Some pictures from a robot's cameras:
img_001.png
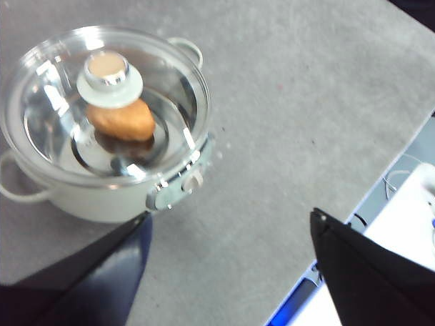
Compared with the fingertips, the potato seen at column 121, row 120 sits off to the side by 0.14 metres left.
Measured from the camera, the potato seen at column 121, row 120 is 0.41 metres away.
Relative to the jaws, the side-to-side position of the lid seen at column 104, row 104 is 0.14 metres left.
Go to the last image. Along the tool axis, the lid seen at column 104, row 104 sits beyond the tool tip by 0.24 metres.
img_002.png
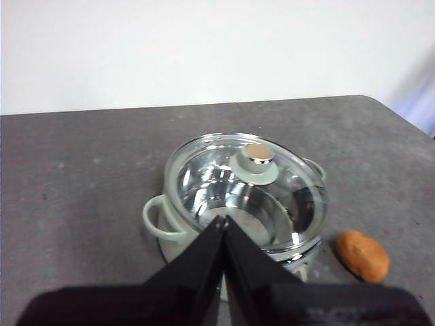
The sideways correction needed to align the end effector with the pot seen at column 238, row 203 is 0.03 metres right.
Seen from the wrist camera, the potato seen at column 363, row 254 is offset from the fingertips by 0.23 metres right.
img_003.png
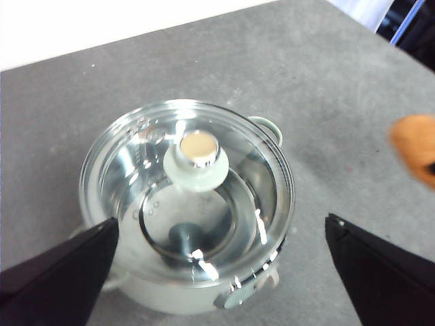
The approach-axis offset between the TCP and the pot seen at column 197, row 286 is 0.12 metres.
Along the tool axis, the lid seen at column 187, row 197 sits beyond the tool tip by 0.31 metres.
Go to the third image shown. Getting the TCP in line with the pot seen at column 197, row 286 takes 0.02 metres left and 0.14 metres down.
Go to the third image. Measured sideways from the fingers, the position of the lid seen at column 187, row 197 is 0.05 metres left.
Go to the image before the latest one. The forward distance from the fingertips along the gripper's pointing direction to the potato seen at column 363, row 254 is 0.30 metres.
